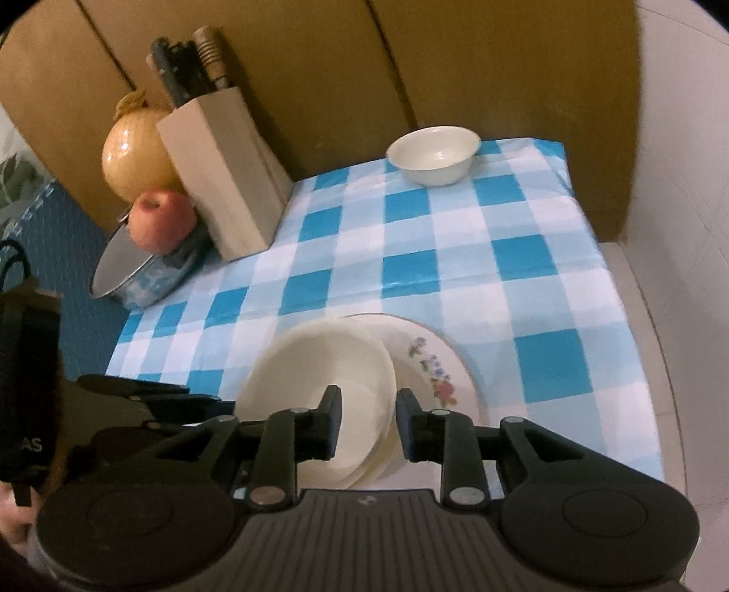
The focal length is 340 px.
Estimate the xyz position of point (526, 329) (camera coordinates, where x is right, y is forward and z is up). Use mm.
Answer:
(127, 251, -11)

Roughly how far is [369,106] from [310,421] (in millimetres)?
446

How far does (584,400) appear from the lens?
20.3 cm

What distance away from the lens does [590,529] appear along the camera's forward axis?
4.0 cm

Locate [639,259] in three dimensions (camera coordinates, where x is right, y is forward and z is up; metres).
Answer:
(0.506, 0.476, 0.106)

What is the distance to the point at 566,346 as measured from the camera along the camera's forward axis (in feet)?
0.756

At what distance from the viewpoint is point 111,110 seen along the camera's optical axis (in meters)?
0.384

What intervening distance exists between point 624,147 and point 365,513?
0.608 m

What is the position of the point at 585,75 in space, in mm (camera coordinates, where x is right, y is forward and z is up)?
(300, 304, 332)

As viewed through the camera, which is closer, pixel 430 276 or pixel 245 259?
pixel 430 276

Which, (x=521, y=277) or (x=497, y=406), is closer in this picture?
(x=497, y=406)

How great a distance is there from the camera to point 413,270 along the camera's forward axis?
12.71 inches

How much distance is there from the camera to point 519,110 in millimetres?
376

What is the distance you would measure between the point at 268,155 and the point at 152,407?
39.1cm

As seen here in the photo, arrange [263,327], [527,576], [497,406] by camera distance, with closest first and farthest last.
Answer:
1. [527,576]
2. [497,406]
3. [263,327]

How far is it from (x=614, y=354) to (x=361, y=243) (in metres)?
0.276

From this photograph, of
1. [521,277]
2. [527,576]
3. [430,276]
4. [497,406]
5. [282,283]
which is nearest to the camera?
[527,576]

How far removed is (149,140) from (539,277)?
0.471 metres

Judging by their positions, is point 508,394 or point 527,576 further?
point 508,394

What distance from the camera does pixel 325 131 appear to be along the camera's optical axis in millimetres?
445

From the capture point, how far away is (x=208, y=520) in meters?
0.046

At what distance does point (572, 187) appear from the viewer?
0.462 meters

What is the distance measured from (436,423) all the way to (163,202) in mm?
378
